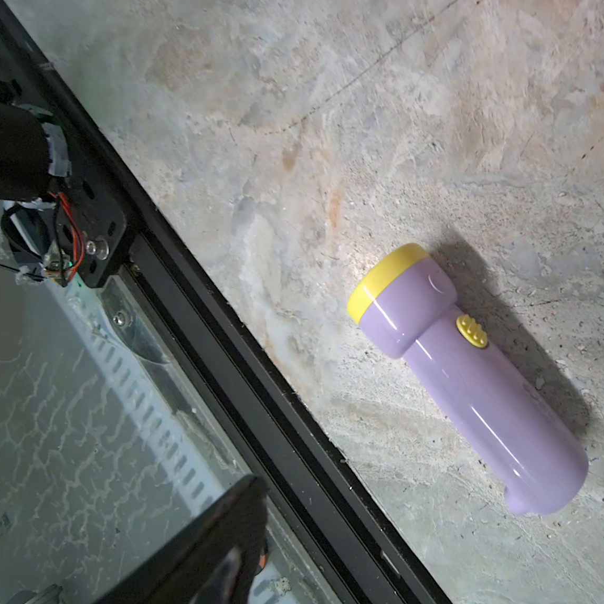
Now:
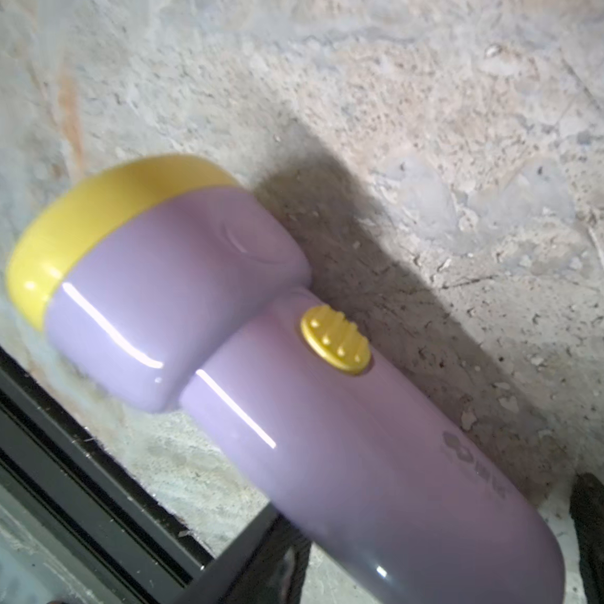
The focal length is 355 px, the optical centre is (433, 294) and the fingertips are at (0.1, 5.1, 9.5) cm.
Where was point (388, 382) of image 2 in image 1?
[496, 355]
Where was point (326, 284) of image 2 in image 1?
[464, 301]
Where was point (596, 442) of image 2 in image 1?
out of view
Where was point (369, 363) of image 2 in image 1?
[487, 344]
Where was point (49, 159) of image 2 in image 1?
[316, 229]
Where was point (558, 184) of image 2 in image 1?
[593, 255]
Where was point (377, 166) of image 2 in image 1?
[499, 242]
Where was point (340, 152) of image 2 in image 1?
[481, 234]
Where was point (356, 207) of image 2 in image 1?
[486, 261]
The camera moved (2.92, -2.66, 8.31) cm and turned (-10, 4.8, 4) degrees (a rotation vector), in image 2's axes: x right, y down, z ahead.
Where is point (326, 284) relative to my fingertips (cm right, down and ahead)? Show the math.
Match in image 1: (464, 301)
Lens distortion: small
With the camera's turn undone = (464, 301) rotated by (10, -4.8, -4) degrees = (433, 238)
Parallax in x = 433 − 326 = 107 px
Pixels from centre = 433 − 433 = 0 px
Depth = (focal length × move right − pixels from centre × move ahead) / parallax = (355 × 2.92 − 0 × 8.31) / 107 = (1036.6 − 0) / 107 = 1036.6 / 107 = 9.7 cm
Right of the camera = (x − centre x) × depth / focal length = (326 − 433) × 9.7 / 355 = -2.9 cm
Down from the camera = (y − centre y) × depth / focal length = (284 − 294) × 9.7 / 355 = -0.3 cm
From the fingertips = (right, down, depth) − fingertips = (-2.9, -0.3, 9.7) − (0.1, 5.1, 9.5) = (-3.0, -5.4, 0.2) cm
If I closed now, would that point be between the fingertips? no
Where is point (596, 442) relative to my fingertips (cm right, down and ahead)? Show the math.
Match in image 1: out of view, so can't triangulate
Depth by eye ≈ 9.0 cm
Right of the camera ≈ 4.1 cm
Down from the camera ≈ 3.5 cm
From the fingertips = (right, down, depth) − fingertips = (4.1, 3.5, 9.0) − (0.1, 5.1, 9.5) = (4.0, -1.6, -0.5) cm
If I closed now, would that point be between the fingertips? maybe
